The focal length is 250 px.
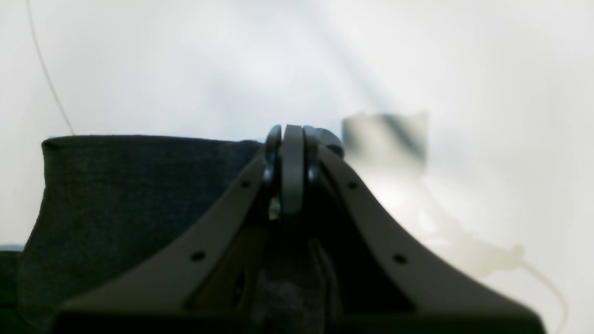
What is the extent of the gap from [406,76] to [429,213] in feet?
0.25

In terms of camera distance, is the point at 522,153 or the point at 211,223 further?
the point at 522,153

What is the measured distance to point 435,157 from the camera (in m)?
0.14

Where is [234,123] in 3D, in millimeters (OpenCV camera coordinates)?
(-38, -26, 153)

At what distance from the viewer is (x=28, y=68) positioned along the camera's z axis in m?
0.17

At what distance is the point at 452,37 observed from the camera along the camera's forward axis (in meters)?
0.12

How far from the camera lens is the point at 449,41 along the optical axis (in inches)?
4.94

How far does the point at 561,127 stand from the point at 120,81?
0.814ft

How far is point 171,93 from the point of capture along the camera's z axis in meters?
0.15

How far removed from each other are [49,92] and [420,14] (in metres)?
0.23

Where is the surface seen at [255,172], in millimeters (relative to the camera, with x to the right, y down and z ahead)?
(-16, 2, 93)

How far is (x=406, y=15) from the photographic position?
0.412 feet

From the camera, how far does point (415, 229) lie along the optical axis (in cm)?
14.7

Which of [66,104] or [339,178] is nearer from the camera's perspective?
[339,178]

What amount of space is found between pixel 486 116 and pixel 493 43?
0.115 feet

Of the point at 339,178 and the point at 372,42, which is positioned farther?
the point at 372,42

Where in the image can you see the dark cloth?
(139,195)

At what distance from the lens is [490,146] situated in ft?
0.43
